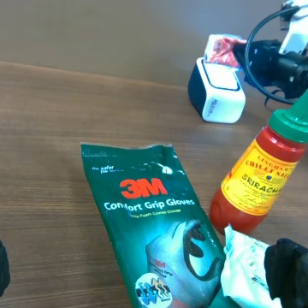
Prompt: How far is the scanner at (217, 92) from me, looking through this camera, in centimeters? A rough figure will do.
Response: approx. 53 centimeters

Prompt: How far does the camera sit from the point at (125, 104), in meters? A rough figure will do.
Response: approx. 0.53 meters

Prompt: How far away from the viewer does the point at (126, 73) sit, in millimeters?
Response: approx. 618 millimeters

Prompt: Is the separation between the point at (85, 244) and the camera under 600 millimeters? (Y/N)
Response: Y

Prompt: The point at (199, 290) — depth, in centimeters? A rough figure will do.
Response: approx. 25 centimeters

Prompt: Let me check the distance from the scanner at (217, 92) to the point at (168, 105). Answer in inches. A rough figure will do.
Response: approx. 4 inches

